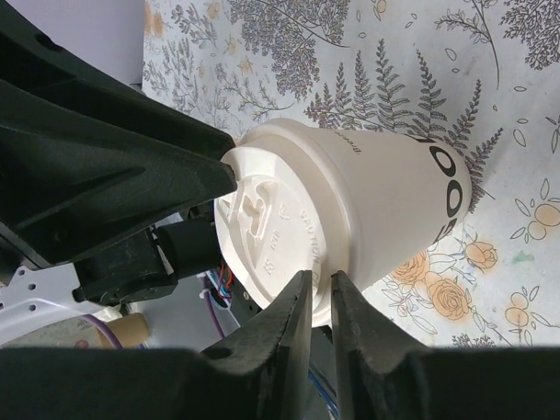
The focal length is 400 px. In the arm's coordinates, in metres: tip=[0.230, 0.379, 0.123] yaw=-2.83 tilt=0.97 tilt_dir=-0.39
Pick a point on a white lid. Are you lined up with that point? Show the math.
White lid: pixel (267, 220)
Going straight down, the gripper lands at: (406, 241)
Gap right in the picture ~ -0.033 m
Gap up in the picture ~ 0.014 m
Picture right, in the arm's axes = (cos(yaw), sin(yaw)) = (cos(-2.83), sin(-2.83)) = (-0.952, -0.307)
Picture up, in the arm's axes = (-sin(yaw), cos(yaw)) = (0.307, -0.952)
Move = gap right * picture right + gap up * picture up = -0.033 * (-0.952, -0.307) + 0.014 * (0.307, -0.952) = (0.036, -0.003) m
Target = tip + move = (0.230, 0.379) + (0.036, -0.003) = (0.266, 0.376) m
Distance to move = sqrt(0.036**2 + (-0.003)**2) = 0.036 m
Lined up (within 0.02 m)? 0.036 >= 0.02, so no
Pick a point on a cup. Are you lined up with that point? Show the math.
Cup: pixel (350, 197)
Going straight down, the gripper lands at: (406, 241)
Gap right in the picture ~ 0.004 m
Gap up in the picture ~ 0.029 m
Picture right, in the arm's axes = (cos(yaw), sin(yaw)) = (cos(-2.83), sin(-2.83)) = (-0.952, -0.307)
Picture up, in the arm's axes = (-sin(yaw), cos(yaw)) = (0.307, -0.952)
Move = gap right * picture right + gap up * picture up = 0.004 * (-0.952, -0.307) + 0.029 * (0.307, -0.952) = (0.005, -0.029) m
Target = tip + move = (0.230, 0.379) + (0.005, -0.029) = (0.235, 0.350) m
Distance to move = sqrt(0.005**2 + (-0.029)**2) = 0.029 m
Lined up (within 0.02 m)? 0.029 >= 0.02, so no
